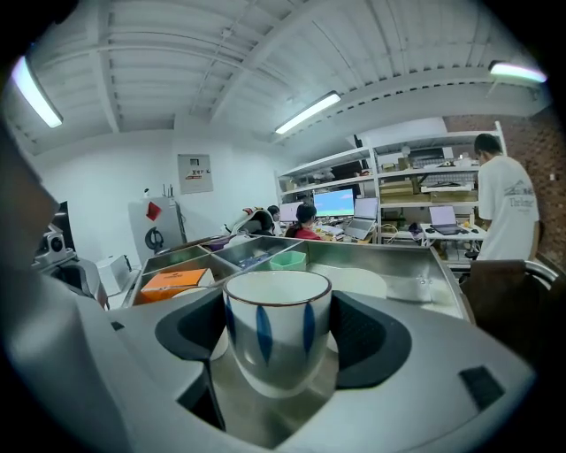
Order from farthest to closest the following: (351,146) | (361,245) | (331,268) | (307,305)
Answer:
(351,146) > (331,268) > (361,245) > (307,305)

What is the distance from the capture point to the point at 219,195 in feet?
6.277

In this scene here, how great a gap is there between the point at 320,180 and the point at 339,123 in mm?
1446

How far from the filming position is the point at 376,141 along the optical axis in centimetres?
285.3

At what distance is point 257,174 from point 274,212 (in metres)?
1.012

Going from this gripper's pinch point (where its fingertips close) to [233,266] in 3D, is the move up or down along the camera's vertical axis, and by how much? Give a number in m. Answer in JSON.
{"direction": "down", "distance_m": 0.036}

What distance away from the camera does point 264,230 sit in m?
0.986

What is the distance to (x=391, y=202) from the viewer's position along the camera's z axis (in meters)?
1.447

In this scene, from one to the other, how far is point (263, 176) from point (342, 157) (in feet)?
5.219

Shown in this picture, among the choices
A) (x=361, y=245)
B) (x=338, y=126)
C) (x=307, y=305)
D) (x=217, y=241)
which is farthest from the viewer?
(x=338, y=126)

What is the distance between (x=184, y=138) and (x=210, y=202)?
3.367 feet

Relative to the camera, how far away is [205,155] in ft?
5.597

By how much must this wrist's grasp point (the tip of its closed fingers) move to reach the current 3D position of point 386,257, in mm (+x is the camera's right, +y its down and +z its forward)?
(246, 14, 139)

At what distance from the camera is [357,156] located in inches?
70.59

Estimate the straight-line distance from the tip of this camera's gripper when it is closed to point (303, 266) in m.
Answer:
0.146

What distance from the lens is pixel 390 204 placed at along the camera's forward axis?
1443mm

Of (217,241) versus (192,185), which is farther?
(192,185)

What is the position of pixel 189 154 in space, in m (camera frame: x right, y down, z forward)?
(-1.266, -1.030, 1.551)

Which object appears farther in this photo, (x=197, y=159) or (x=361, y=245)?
(x=197, y=159)

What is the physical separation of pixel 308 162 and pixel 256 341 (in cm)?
425.3

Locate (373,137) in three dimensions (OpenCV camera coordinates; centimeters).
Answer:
(267.5, -252.9, 289.2)

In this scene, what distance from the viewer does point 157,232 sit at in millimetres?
911

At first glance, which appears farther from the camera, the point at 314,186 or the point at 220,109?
the point at 314,186

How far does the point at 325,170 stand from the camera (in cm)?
349.7

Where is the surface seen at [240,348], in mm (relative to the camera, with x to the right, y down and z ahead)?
(-23, 75, 64)

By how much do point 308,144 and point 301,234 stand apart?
2537 mm

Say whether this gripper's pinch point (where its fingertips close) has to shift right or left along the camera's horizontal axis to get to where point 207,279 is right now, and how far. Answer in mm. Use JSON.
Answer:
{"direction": "left", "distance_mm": 149}
